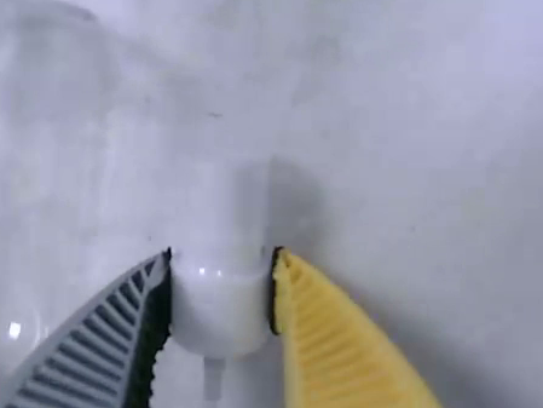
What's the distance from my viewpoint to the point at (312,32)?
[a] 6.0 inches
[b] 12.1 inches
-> [a]
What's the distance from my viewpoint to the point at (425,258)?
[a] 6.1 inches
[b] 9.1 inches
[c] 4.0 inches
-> [a]
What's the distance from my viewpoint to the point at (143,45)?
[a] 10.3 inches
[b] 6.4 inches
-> [b]
